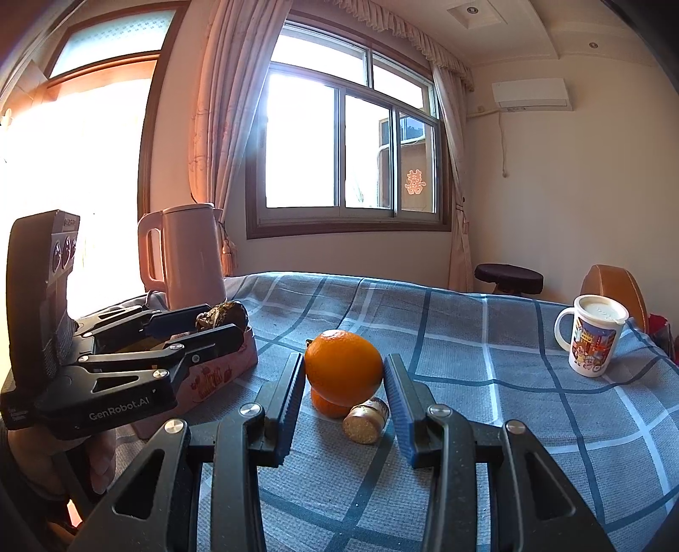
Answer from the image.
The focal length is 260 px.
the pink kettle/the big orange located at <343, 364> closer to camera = The big orange.
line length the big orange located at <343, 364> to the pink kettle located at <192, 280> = 18.4in.
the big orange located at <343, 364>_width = 1.5in.
